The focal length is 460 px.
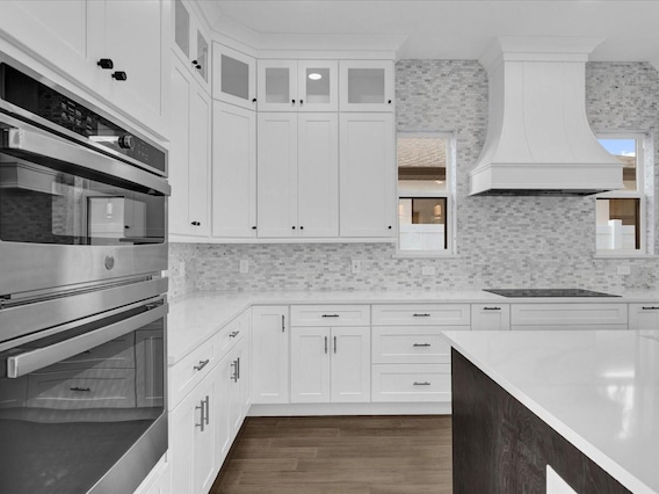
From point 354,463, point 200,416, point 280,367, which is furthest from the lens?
point 280,367

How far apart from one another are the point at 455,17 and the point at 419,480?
2.98m

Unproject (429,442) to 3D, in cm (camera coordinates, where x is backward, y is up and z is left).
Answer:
(-293, -126, -65)

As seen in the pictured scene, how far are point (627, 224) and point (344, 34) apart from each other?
2.92 m

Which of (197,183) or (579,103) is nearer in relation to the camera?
(197,183)

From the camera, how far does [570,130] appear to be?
352 centimetres

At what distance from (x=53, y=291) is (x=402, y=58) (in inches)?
142

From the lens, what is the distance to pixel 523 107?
11.6ft

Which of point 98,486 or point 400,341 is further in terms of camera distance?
point 400,341

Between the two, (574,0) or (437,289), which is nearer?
(574,0)

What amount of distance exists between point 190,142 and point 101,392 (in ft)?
6.60

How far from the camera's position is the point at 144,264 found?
1255mm

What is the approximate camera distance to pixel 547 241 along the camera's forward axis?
3870 mm

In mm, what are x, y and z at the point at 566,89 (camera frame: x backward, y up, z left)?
(-3557, 1234, -1863)

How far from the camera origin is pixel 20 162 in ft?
2.42

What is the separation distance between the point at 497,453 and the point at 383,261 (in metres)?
2.50

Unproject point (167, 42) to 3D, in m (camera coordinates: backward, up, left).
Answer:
(-1.59, 0.71, 0.56)

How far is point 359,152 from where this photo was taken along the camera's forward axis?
3507mm

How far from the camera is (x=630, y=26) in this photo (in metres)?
3.29

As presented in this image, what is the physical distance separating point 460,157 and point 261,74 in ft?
5.77

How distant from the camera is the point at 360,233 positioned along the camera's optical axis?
352 centimetres

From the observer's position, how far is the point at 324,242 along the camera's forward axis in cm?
360

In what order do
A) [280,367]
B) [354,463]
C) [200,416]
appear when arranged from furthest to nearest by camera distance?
[280,367] → [354,463] → [200,416]
